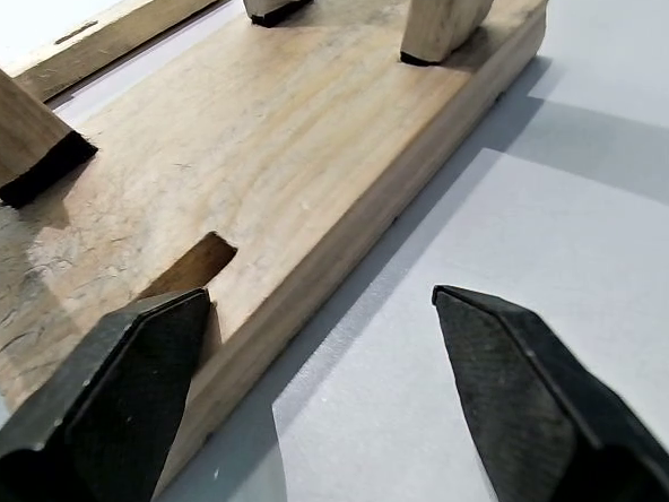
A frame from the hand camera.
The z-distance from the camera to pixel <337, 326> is 11.1 centimetres.
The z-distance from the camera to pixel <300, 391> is 10.1 centimetres.
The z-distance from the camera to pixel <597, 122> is 14.4 centimetres.
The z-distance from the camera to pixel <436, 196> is 13.3 centimetres.
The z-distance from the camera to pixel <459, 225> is 12.6 centimetres.
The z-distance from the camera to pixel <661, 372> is 9.1 centimetres.
